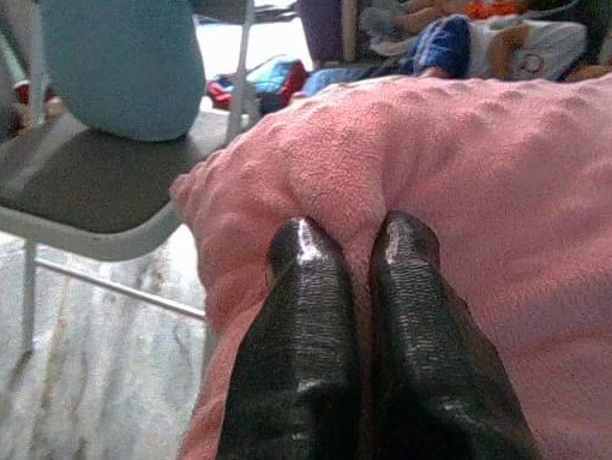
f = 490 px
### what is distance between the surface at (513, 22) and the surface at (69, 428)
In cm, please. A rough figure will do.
That's roughly 124 centimeters.

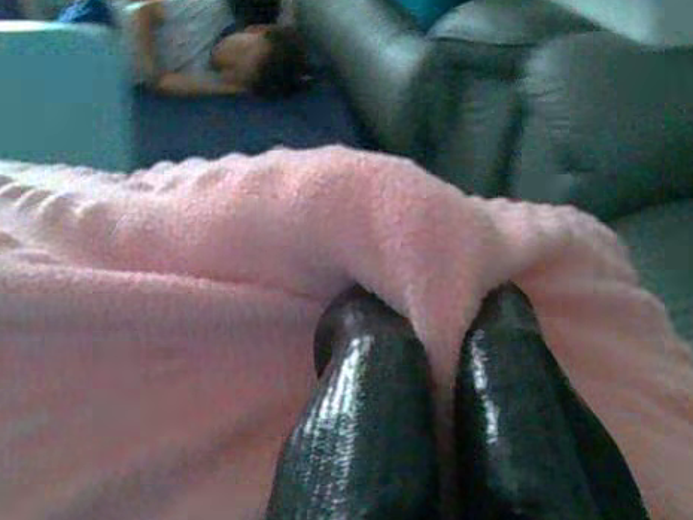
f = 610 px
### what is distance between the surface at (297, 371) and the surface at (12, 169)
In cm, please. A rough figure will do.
That's roughly 11 centimeters.

